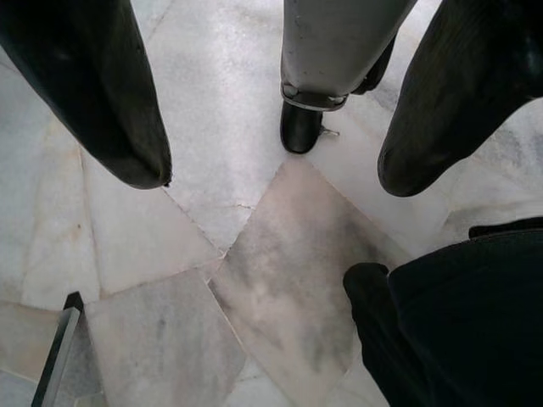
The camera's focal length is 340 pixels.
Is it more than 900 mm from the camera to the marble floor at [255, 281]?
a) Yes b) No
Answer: b
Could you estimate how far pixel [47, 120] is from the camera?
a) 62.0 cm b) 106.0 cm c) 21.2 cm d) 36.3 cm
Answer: a
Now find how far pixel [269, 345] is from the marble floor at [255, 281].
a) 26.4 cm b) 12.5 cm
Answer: b
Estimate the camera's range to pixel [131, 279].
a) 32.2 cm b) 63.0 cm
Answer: b
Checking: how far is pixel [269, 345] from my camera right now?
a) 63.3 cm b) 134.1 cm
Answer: a
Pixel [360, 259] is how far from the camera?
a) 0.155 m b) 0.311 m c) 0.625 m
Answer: c
